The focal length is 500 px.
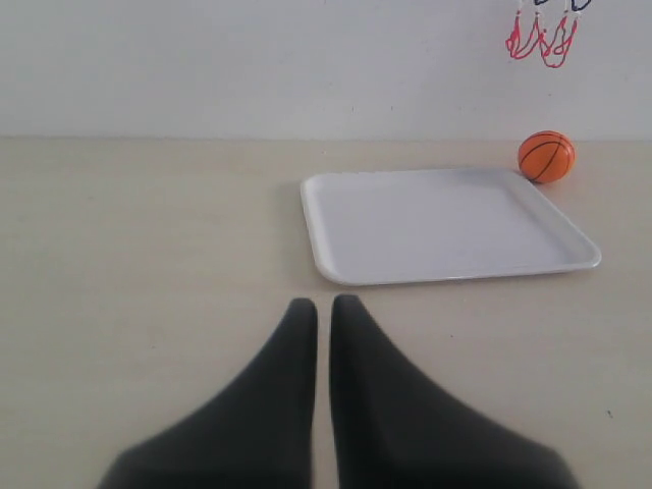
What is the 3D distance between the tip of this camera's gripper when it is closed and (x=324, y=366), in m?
0.006

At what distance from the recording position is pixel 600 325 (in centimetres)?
38.9

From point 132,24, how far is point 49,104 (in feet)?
0.509

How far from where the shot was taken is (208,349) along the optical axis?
355mm

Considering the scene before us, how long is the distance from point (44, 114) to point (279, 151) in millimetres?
301

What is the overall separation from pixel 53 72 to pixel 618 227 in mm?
660

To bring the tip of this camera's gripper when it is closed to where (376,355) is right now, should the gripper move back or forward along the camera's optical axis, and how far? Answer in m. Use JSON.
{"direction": "back", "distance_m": 0.032}

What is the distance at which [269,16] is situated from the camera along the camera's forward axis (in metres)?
0.588

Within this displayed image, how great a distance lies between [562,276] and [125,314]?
0.364 metres

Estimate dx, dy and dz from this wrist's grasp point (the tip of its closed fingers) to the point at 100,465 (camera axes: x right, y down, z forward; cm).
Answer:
(-12.6, 10.3, 16.2)

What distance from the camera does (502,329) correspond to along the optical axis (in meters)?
0.382

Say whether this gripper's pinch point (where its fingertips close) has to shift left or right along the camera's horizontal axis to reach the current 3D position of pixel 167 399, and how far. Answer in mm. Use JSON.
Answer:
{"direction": "left", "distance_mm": 101}

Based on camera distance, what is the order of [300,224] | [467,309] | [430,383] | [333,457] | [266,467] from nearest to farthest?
[266,467]
[430,383]
[333,457]
[467,309]
[300,224]

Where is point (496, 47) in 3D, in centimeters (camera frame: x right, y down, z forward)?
(21.2, -21.5, 62.3)

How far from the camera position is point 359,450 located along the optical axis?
0.217 feet

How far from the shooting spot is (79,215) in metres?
0.500

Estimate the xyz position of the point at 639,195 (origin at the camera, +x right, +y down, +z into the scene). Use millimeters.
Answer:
(355, -30, 571)

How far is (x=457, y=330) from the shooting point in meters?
0.379

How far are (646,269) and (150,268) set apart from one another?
0.437 meters

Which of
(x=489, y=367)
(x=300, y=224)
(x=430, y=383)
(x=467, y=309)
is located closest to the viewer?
(x=430, y=383)

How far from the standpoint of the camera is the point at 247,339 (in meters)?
0.364

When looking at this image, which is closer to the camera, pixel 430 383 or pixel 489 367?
pixel 430 383

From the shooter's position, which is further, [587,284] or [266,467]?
[587,284]

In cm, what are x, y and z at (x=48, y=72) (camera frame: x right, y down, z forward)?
(-33.3, -18.0, 61.3)

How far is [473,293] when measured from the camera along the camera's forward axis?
415 millimetres

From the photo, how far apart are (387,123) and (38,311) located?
18.25 inches

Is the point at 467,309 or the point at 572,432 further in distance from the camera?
the point at 467,309
